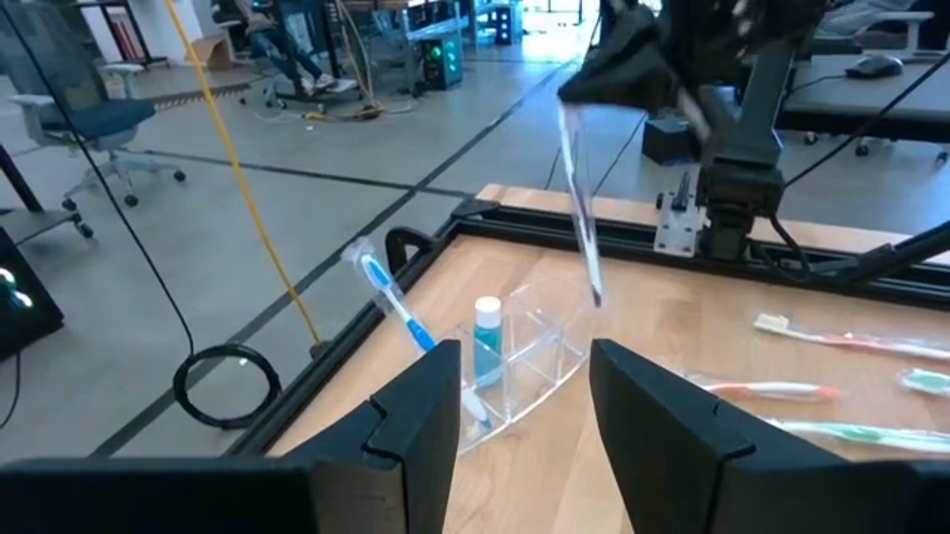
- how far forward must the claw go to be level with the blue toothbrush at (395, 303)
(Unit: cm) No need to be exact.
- ~25 cm.
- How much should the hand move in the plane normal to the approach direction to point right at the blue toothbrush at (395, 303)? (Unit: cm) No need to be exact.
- Left: 8 cm, then down: 10 cm.
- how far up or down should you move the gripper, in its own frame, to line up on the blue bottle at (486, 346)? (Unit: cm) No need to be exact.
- Down: 16 cm.
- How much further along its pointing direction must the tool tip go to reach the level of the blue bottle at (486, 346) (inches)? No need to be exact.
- ~12 in.
